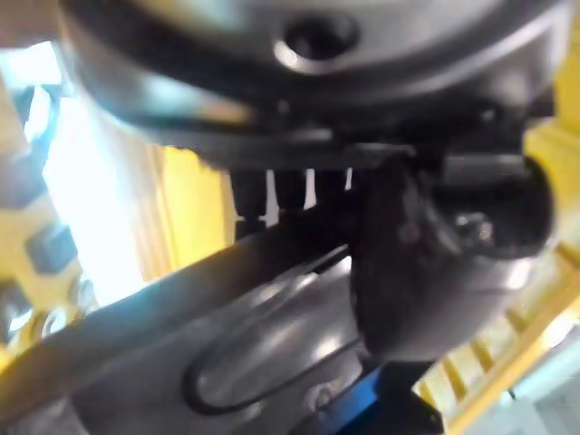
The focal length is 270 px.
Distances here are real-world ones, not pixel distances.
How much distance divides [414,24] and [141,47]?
4.2 centimetres

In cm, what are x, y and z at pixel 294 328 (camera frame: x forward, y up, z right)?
(8.0, -2.7, -0.2)

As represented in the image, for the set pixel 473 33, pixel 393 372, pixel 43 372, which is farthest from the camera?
pixel 393 372

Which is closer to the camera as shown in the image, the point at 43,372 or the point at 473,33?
the point at 473,33

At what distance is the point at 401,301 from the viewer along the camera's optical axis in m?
0.06

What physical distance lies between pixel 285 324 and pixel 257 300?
1.3 cm

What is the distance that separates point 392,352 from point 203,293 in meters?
0.05

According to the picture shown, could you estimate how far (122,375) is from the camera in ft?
0.21

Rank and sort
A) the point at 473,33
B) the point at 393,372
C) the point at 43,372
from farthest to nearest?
the point at 393,372, the point at 43,372, the point at 473,33

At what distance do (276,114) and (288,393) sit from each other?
81 mm

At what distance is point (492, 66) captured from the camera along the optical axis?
0.141 ft

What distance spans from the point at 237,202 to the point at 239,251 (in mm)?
39

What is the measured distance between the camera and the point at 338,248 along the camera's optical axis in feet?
0.26

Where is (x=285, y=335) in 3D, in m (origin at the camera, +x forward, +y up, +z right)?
(0.079, -0.029, -0.005)

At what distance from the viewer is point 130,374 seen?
0.209ft

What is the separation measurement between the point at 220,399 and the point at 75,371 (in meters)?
0.04

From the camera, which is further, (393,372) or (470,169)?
(393,372)

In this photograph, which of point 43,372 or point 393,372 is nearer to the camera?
point 43,372

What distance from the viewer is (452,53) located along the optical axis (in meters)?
0.04

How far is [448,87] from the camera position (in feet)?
0.15

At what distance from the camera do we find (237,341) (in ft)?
0.24

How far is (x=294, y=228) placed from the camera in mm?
83

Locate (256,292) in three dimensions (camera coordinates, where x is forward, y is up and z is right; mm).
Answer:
(71, -15, -12)
